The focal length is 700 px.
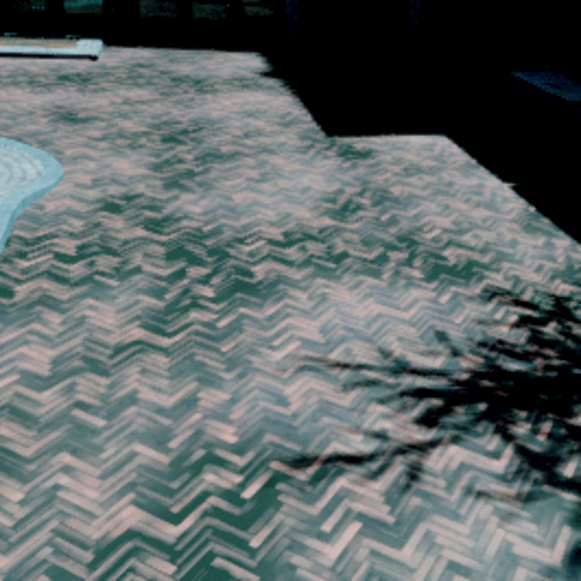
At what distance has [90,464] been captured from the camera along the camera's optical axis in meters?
6.04

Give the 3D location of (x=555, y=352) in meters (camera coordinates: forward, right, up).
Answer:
(7.10, 2.83, -0.67)

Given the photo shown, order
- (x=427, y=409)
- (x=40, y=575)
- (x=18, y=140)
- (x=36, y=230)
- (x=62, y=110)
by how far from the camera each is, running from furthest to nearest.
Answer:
1. (x=62, y=110)
2. (x=18, y=140)
3. (x=36, y=230)
4. (x=427, y=409)
5. (x=40, y=575)

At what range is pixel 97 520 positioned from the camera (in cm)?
552

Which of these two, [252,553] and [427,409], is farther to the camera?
[427,409]

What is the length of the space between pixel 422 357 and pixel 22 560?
3.70 meters

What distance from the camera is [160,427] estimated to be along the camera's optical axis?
6383mm

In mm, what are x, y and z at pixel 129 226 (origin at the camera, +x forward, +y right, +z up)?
(10098, -2025, 918)

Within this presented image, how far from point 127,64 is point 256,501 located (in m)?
16.5

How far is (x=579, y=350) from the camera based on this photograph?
7123 millimetres

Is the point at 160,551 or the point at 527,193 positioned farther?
the point at 527,193

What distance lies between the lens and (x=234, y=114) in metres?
15.4

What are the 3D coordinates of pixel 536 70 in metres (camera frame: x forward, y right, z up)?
(20.91, 7.90, 7.10)

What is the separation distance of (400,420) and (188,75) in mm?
14601

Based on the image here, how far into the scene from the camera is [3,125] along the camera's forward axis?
14188mm

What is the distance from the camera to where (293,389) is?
6738 mm

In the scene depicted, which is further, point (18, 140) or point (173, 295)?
point (18, 140)

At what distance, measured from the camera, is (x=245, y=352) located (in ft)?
24.0

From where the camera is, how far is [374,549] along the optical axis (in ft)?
16.7

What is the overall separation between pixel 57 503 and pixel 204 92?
13.0m

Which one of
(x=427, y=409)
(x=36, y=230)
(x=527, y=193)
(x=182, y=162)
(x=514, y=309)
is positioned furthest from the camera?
(x=182, y=162)

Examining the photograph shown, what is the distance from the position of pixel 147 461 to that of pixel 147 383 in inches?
41.7

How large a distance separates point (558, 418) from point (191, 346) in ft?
12.0
